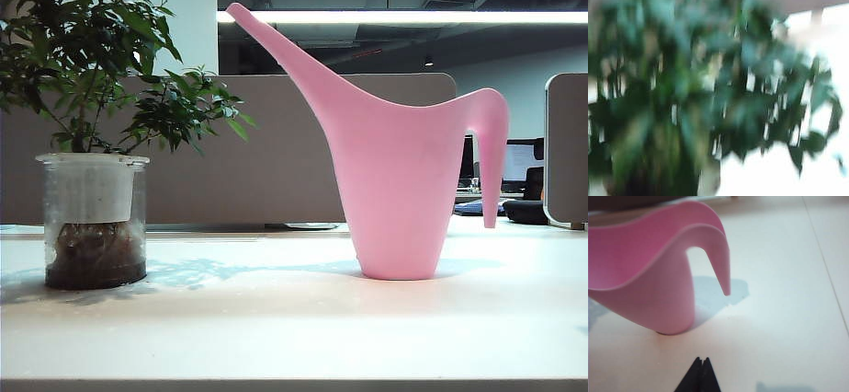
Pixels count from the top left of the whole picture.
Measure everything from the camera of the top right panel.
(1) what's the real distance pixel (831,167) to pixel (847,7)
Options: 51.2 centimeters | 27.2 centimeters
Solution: 51.2 centimeters
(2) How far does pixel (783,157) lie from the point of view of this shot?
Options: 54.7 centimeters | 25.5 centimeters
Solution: 54.7 centimeters
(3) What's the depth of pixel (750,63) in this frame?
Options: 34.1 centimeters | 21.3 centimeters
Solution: 21.3 centimeters
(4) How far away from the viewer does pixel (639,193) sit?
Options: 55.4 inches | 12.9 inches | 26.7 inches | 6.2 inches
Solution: 12.9 inches
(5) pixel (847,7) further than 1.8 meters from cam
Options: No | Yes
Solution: No
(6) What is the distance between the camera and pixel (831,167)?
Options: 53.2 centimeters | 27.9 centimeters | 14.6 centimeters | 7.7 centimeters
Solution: 53.2 centimeters
